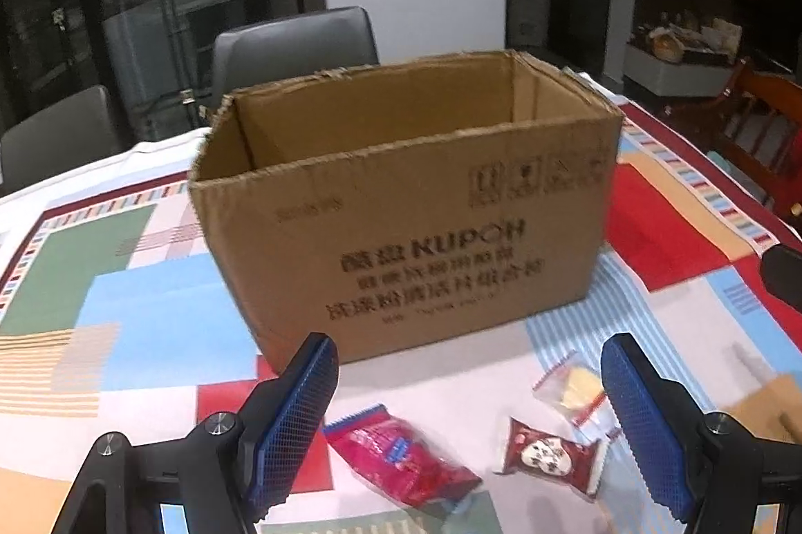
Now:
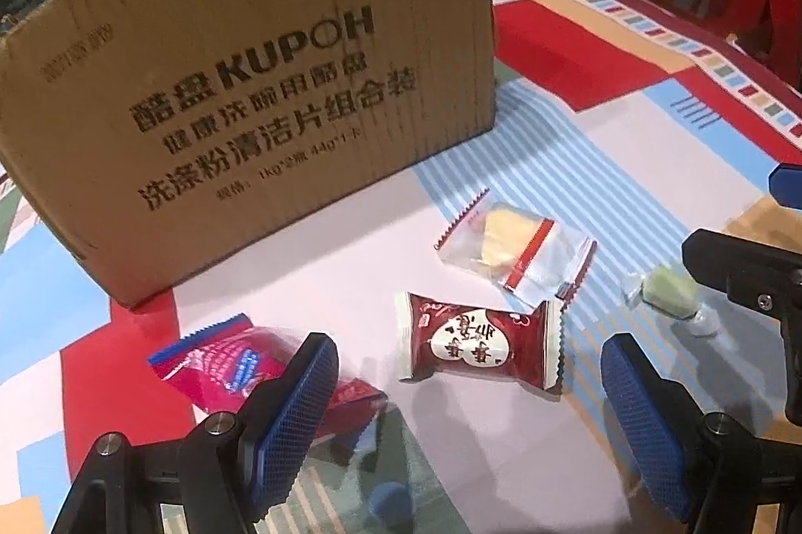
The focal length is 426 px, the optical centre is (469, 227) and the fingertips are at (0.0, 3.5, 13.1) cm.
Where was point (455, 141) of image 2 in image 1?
[556, 305]
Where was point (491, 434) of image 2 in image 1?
[547, 517]
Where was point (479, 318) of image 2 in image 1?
[556, 443]
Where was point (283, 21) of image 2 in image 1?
[464, 221]
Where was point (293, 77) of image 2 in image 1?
[461, 257]
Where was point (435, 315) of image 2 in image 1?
[527, 436]
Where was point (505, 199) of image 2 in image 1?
[586, 360]
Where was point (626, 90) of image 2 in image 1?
[692, 274]
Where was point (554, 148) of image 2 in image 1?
[627, 321]
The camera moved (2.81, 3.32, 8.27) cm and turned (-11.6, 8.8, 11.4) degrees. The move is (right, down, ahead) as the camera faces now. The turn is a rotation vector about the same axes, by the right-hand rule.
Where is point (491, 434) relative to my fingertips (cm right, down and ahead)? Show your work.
Same point in image 1: (547, 517)
Lens distortion: too large to triangulate
Depth ≈ 14.1 cm
Right of the camera ≈ 0.8 cm
Down from the camera ≈ 7.5 cm
From the fingertips = (right, down, depth) − fingertips = (0.8, 7.5, 14.1) − (0.0, 3.5, 13.1) = (0.8, 4.0, 1.0) cm
Between the fingers? no
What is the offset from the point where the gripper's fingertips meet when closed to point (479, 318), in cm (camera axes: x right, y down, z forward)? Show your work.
Same point in image 1: (556, 443)
Lens distortion: too large to triangulate
Depth ≈ 15.1 cm
Right of the camera = (x − centre x) × depth ÷ focal length = (479 − 469) × 15.1 ÷ 426 = 0.4 cm
Down from the camera = (y − centre y) × depth ÷ focal length = (318 − 227) × 15.1 ÷ 426 = 3.2 cm
From the fingertips = (right, down, depth) − fingertips = (0.4, 3.2, 15.1) − (0.0, 3.5, 13.1) = (0.4, -0.3, 2.0) cm
Between the fingers? no
